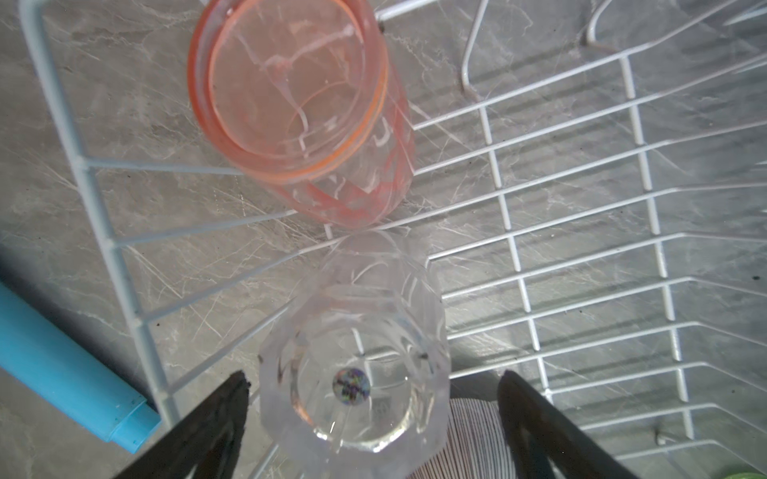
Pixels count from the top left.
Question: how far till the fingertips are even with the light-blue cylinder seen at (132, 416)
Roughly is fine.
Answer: The light-blue cylinder seen at (132, 416) is 7 centimetres ahead.

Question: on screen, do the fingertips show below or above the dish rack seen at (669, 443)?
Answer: In the camera image, the fingertips are above the dish rack seen at (669, 443).

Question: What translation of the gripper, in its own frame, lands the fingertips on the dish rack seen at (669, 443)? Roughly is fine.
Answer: The fingertips will meet the dish rack seen at (669, 443) after a gripper-frame move of 22 centimetres right, 13 centimetres down and 5 centimetres forward.

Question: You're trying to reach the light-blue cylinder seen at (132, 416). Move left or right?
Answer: Hmm, left.

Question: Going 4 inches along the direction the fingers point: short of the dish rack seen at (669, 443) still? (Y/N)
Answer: N

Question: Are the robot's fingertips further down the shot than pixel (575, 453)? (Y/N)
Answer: N.

